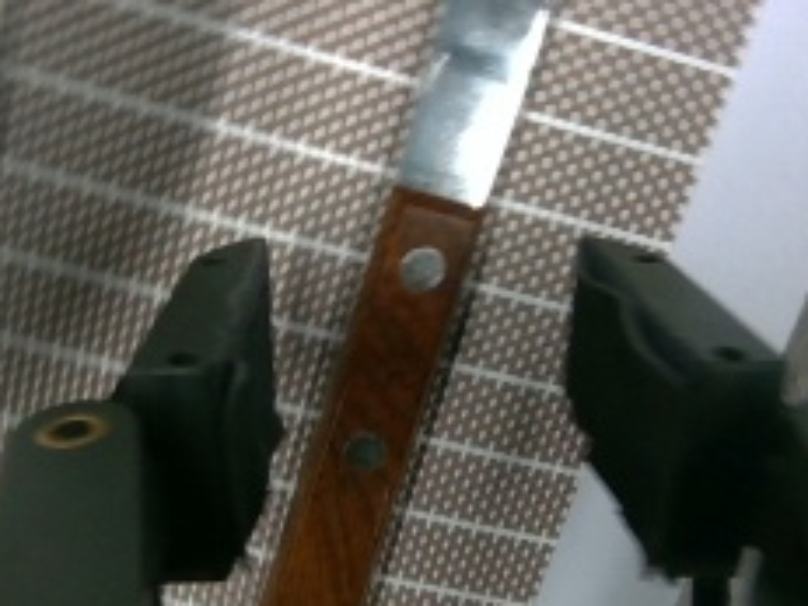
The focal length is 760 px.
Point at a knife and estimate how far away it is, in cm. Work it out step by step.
Pixel: (383, 397)
Opposite edges: (355, 315), (455, 346)
Size in pixels = √((455 - 355)² + (346 - 315)²) = 105 px
Actual size ≈ 1.6 cm
Distance from the camera = focal length · actual size / size in pixels = 760 · 1.6 / 105 = 11.6 cm
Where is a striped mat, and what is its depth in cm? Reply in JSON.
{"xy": [155, 103], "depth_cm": 10.3}
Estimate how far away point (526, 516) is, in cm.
12.4
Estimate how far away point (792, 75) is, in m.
0.106
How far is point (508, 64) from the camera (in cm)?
10.3
